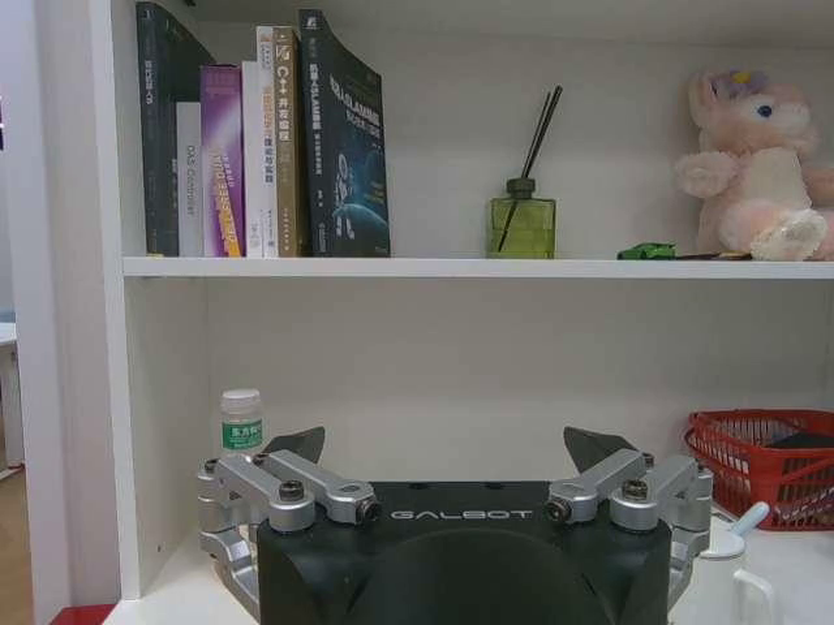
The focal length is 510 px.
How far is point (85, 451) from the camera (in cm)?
74.1
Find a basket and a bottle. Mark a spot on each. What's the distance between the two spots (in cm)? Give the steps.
Basket: at (727, 439), depth: about 68.4 cm
Bottle: at (519, 220), depth: about 71.9 cm
Difference across the image: about 40.6 cm
Depth difference = 71.9 - 68.4 = 3.5 cm
Total distance = sqrt(difference across the image^2 + depth difference^2) = sqrt(40.6^2 + 3.5^2) = 40.8 cm
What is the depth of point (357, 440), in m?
0.766
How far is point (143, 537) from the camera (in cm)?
52.7
